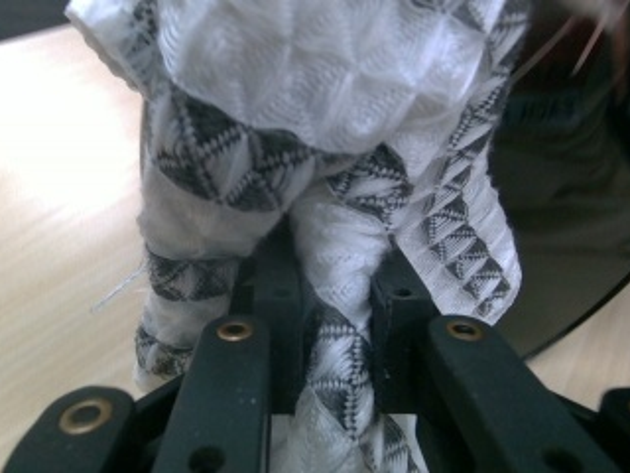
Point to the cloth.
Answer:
(308, 97)

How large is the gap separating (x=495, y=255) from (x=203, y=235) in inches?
3.23

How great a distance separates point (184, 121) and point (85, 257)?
0.588ft

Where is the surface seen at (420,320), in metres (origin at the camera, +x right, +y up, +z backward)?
(0.019, -0.015, -0.078)

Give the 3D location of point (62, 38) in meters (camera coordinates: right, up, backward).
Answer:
(-0.237, 0.186, -0.381)

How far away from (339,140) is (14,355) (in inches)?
7.15

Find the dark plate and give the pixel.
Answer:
(591,198)

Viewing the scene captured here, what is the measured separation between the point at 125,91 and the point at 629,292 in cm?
36.9

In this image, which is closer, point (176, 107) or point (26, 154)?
point (176, 107)

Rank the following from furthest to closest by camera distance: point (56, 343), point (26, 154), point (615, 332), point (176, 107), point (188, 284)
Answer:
1. point (26, 154)
2. point (615, 332)
3. point (56, 343)
4. point (188, 284)
5. point (176, 107)

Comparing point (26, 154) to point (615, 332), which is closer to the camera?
point (615, 332)

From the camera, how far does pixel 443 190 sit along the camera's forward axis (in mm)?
102

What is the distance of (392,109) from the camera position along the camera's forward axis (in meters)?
0.078

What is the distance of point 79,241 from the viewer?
8.82 inches

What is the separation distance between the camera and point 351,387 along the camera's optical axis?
7.9cm

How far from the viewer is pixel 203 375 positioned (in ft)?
0.195

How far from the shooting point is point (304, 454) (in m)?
0.078

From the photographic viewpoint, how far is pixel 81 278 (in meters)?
0.207

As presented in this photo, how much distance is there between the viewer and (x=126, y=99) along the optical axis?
12.81 inches
